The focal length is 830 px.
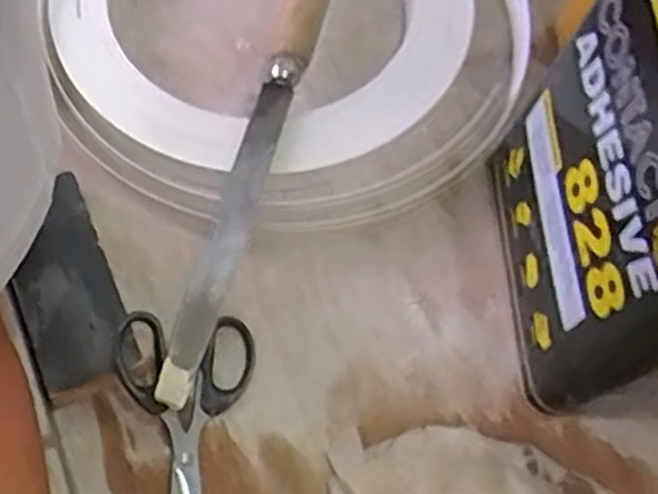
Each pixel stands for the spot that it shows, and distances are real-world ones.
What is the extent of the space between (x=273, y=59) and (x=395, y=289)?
0.161 m

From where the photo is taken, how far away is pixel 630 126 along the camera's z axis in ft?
1.185

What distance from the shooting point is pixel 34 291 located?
431 mm

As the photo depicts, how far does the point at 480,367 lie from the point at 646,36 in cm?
19.5

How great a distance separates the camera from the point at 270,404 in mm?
445

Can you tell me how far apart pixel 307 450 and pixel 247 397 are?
0.138 ft

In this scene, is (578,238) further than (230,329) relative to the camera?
No

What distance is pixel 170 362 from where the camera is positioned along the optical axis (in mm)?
418

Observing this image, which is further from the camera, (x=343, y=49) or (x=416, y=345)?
(x=343, y=49)

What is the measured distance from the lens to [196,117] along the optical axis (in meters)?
0.485

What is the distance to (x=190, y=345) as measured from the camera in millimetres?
424

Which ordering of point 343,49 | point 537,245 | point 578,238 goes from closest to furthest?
point 578,238 → point 537,245 → point 343,49

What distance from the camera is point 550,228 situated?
43.2cm

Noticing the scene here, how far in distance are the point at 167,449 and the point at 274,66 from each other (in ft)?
0.761

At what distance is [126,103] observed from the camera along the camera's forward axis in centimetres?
48.3

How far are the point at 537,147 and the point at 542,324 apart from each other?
9.1cm

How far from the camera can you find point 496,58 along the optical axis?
1.830ft

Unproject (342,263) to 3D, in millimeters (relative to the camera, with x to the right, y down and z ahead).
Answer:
(6, 10, 480)

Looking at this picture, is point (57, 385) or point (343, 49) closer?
point (57, 385)

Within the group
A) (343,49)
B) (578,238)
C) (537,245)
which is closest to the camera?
(578,238)

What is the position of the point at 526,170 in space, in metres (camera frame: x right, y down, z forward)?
(0.102, -0.041, 0.463)

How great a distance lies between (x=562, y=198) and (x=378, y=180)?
120 mm

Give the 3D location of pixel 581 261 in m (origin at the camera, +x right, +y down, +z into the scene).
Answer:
(0.113, 0.007, 0.404)
